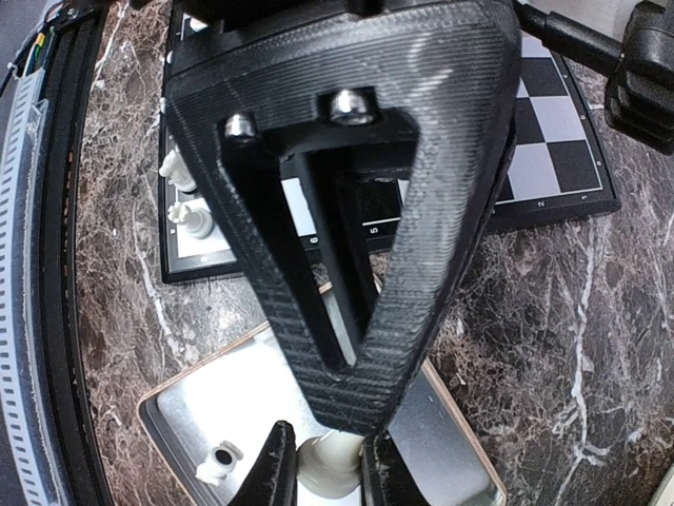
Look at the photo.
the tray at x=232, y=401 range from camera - 0.196 m
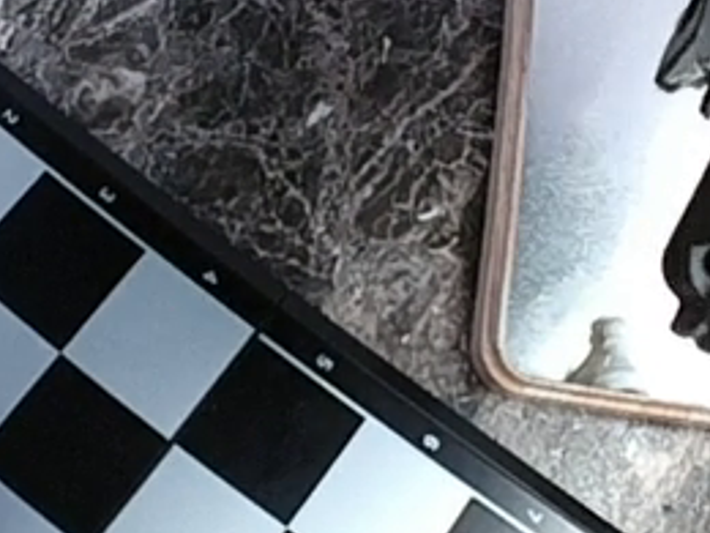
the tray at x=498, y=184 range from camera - 0.248 m
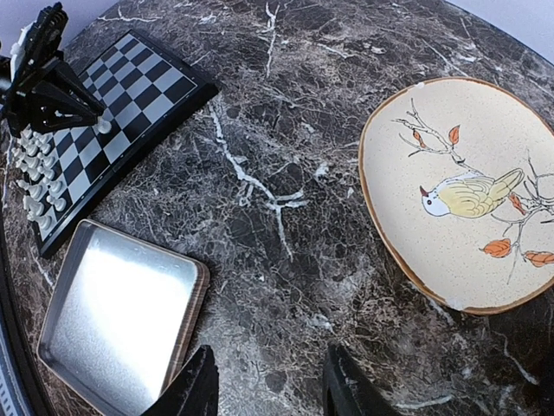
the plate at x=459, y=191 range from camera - 0.197 m
